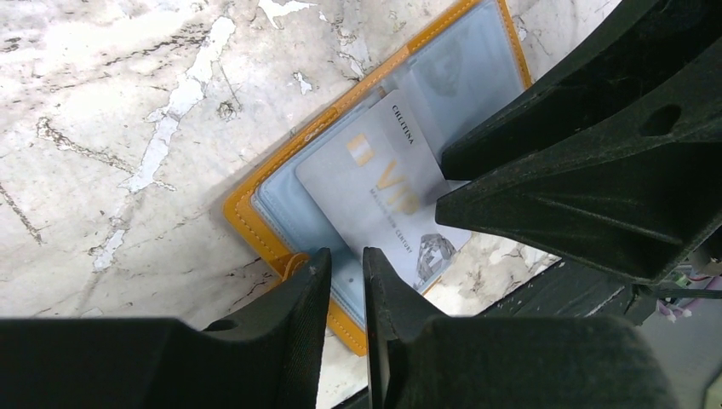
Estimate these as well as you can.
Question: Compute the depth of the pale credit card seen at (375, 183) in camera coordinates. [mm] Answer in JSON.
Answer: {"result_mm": 153}

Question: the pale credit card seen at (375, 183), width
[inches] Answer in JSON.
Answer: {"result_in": 2.1}

